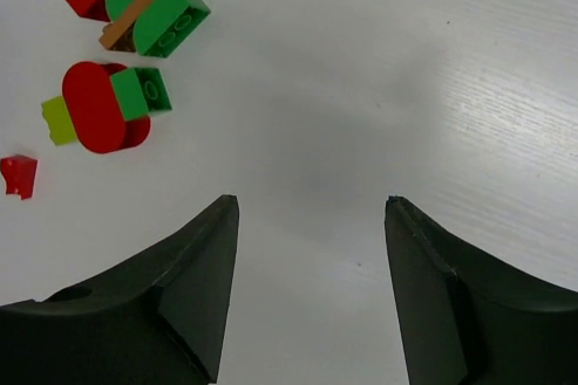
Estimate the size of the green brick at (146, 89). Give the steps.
True span: about 3.4 cm
Edge pixels: (117, 99), (164, 84)
Apparent span = sqrt((164 - 117)^2 + (99 - 84)^2) = 49 px
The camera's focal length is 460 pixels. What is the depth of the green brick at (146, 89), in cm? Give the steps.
Distance from the camera = focal length * true span / apparent span = 460 * 3.4 / 49 = 31.9 cm
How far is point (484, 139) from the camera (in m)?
0.28
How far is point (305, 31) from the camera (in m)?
0.30
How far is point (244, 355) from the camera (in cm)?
33.6
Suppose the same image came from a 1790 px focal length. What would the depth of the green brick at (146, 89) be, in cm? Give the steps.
Distance from the camera = focal length * true span / apparent span = 1790 * 3.4 / 49 = 124.2 cm
